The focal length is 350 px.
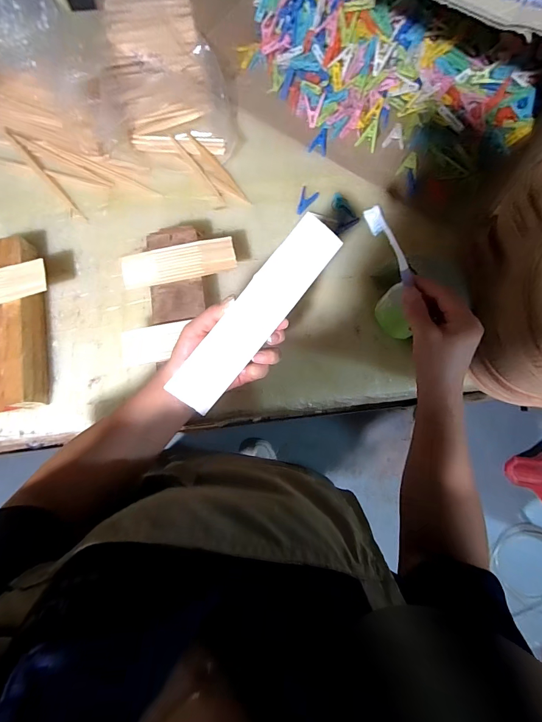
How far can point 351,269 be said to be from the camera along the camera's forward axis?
62.1 cm

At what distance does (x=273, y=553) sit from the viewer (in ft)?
0.808

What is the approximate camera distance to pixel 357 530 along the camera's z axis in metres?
0.287

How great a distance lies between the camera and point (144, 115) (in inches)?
25.94

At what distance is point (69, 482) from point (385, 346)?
48.4 cm

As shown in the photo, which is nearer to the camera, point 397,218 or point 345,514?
point 345,514

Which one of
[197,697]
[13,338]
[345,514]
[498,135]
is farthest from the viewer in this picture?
[498,135]

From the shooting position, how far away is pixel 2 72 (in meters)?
0.615

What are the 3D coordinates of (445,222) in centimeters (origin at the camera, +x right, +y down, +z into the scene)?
(30.3, -24.0, 60.7)

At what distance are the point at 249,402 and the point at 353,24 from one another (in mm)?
720

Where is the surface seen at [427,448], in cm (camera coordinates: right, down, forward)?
(17.1, 9.6, 38.4)

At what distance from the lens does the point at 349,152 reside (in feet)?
2.185

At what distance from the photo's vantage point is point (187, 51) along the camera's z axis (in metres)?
0.622

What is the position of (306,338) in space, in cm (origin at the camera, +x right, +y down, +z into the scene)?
(5.9, -3.8, 59.4)

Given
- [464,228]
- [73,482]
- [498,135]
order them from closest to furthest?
[73,482] → [464,228] → [498,135]

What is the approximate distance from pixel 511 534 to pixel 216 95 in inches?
68.44

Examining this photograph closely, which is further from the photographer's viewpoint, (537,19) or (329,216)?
(329,216)

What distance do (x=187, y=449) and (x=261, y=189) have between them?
3.392 ft

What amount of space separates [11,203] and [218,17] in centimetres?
49.5

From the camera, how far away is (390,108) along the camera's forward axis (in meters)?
0.675

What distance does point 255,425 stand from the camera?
132.8 cm

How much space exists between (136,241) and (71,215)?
0.429 ft

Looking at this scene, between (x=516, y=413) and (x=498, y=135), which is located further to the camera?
(x=516, y=413)
